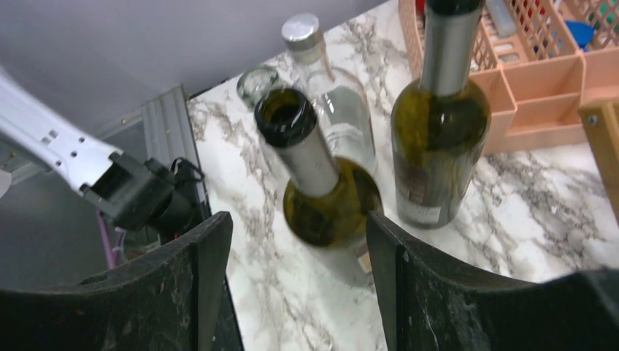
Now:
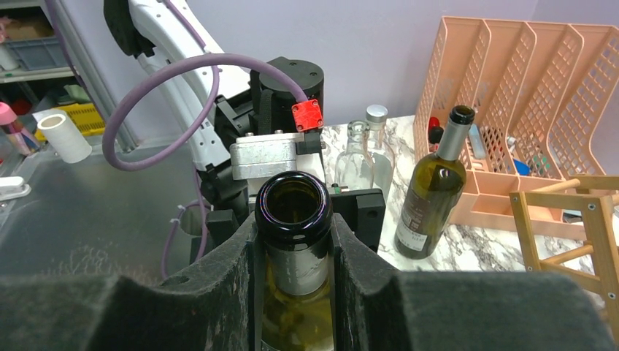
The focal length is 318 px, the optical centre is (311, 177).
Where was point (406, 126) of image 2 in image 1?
[390, 17]
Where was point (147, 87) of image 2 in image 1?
moved
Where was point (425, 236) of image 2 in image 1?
[437, 208]
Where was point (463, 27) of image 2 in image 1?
out of view
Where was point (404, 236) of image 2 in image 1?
[408, 210]
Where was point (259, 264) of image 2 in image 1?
on the gripper
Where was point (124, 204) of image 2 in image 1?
[58, 242]
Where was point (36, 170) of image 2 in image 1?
out of view
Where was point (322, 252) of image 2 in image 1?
moved
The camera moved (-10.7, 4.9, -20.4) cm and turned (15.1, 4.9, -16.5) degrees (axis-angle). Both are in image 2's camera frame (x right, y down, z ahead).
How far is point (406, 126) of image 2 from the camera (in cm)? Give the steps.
In image 1: (390, 17)
Lens distortion: small
With the camera's turn undone = (390, 17) rotated by (-15.1, -4.9, 16.5) degrees = (383, 134)
Disparity in x = 383 - 406 = -23 px
Pixels from centre = 383 - 311 = 72 px
Depth = (focal length * move right - pixels from centre * move ahead) / disparity = (318 * (-10.7) - 72 * (-20.4)) / (-23) = (-3402.6 - (-1468.8)) / (-23) = -1933.8 / (-23) = 84.1 cm
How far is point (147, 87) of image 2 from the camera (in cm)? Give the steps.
In image 1: it moved, so can't triangulate
Estimated depth: about 20.1 cm
